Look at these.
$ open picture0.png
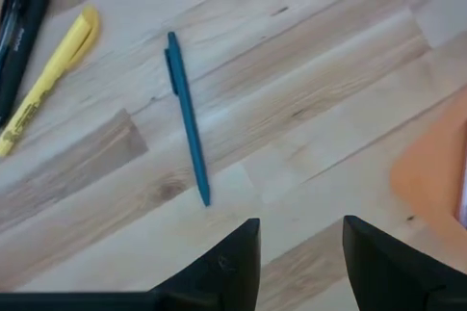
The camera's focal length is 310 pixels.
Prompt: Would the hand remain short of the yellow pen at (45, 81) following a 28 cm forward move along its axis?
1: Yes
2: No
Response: 2

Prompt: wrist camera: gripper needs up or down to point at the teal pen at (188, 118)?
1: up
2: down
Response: 1

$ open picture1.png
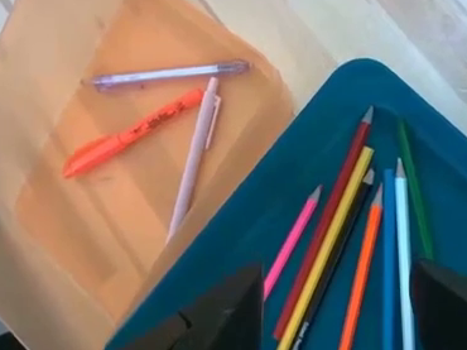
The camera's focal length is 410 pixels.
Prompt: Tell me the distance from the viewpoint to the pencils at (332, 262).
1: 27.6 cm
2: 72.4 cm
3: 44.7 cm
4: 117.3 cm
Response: 1

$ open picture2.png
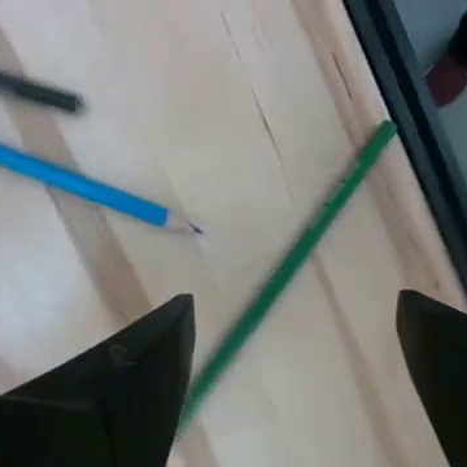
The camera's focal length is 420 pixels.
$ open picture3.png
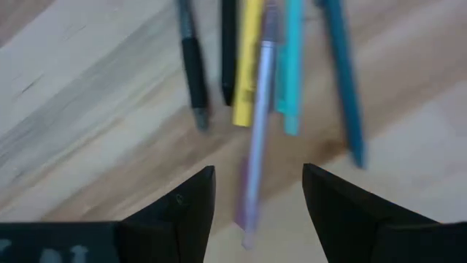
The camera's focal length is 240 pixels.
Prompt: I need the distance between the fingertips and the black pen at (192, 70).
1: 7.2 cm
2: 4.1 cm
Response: 1

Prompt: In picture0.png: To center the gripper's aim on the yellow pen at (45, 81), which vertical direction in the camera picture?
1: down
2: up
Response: 2

